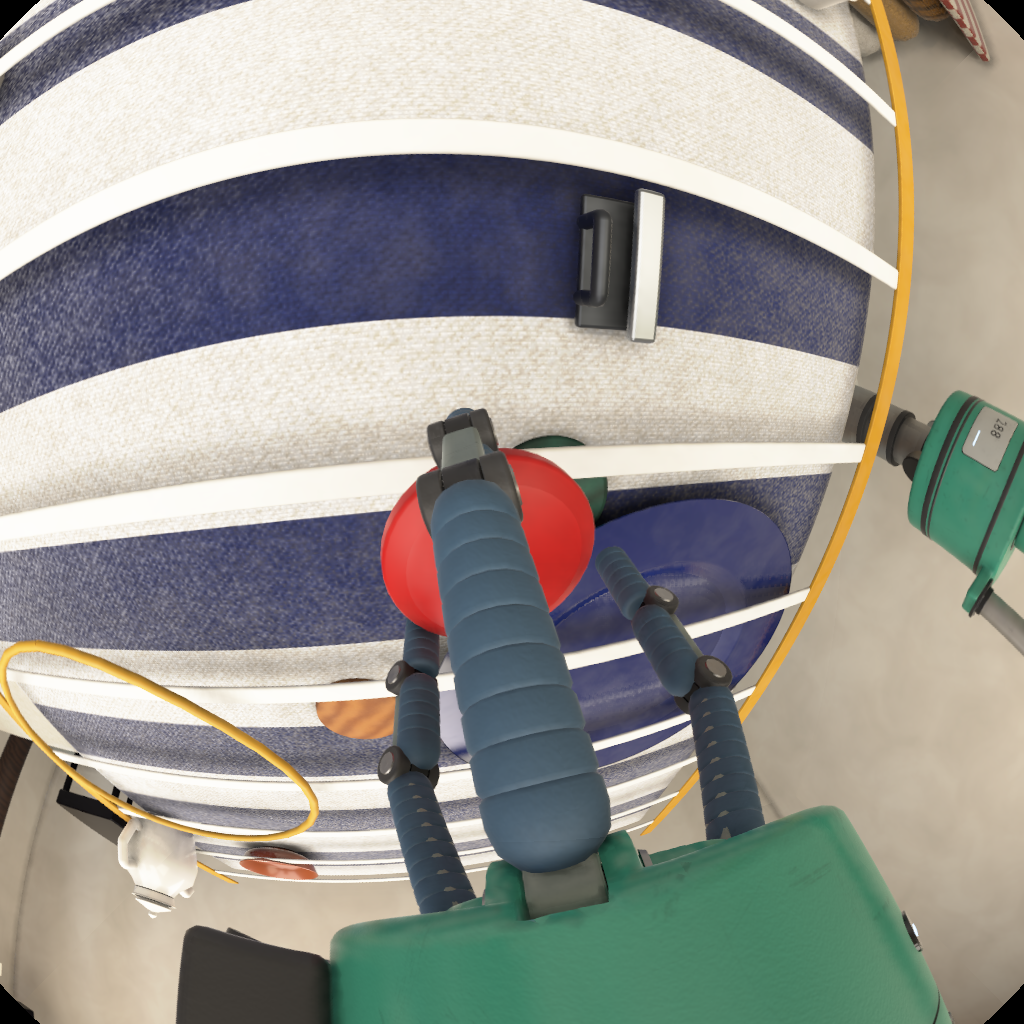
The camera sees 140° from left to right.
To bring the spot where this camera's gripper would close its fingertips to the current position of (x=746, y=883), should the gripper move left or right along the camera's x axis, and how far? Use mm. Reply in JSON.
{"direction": "right", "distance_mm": 27}

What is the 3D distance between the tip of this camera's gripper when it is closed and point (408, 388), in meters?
0.162

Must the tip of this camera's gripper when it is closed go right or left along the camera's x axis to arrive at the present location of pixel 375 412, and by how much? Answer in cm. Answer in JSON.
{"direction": "left", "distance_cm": 9.3}

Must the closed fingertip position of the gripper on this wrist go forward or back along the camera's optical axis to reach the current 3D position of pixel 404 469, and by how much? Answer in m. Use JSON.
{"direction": "forward", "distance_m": 0.082}

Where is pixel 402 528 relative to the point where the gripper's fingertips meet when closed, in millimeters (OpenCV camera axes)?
(-35, -11, -30)

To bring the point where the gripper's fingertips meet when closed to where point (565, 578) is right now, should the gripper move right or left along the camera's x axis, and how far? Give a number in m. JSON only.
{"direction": "right", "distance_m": 0.026}

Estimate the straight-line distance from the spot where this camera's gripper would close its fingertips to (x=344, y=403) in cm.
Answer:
17.6

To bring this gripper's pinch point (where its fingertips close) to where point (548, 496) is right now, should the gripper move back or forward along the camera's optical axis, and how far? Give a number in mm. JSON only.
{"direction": "back", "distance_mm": 21}

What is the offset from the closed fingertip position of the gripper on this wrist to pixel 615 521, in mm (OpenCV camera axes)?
(91, -9, 171)

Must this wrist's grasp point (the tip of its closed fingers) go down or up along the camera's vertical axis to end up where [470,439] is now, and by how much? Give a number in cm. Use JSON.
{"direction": "up", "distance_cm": 3.5}

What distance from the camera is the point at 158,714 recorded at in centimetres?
36.9

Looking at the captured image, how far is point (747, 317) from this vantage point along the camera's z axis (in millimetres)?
308

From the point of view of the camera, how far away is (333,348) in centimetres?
25.1

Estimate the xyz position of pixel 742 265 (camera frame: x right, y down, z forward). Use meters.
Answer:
(0.200, -0.214, 0.282)

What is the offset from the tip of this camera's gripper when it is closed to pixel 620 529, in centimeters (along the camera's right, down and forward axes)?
(9.7, -0.2, 17.8)

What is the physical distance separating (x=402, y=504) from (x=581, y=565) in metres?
0.081

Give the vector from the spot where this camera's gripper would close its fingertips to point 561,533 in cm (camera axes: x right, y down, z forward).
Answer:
(2.3, -0.9, -1.4)

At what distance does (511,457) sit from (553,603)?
2.84 inches

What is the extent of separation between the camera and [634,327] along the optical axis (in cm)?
25.8

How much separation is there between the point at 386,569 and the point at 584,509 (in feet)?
0.265
